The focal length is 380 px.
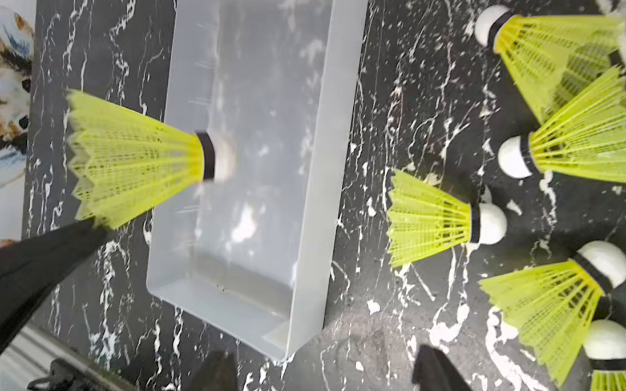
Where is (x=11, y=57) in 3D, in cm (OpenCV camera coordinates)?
(-51.9, -22.5, 65.7)

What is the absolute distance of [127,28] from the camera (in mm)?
484

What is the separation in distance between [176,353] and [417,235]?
0.34 meters

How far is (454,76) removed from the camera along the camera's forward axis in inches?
11.08

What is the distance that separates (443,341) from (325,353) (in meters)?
0.11

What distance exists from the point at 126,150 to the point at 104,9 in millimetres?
463

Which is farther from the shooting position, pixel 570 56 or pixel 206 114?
pixel 206 114

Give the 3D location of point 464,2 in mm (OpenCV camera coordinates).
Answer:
(114, -136, 273)

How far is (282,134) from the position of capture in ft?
1.20

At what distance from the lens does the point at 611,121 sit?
0.20 m

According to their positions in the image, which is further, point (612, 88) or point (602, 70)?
point (602, 70)

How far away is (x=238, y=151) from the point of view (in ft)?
1.30

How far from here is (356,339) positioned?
13.55 inches

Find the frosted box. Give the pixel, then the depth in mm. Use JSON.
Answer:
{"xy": [268, 88], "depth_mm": 372}

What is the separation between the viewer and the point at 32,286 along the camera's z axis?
0.14 m

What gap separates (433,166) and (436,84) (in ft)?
0.20

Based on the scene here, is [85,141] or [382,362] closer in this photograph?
[85,141]

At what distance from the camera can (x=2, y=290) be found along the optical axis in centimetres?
13.4
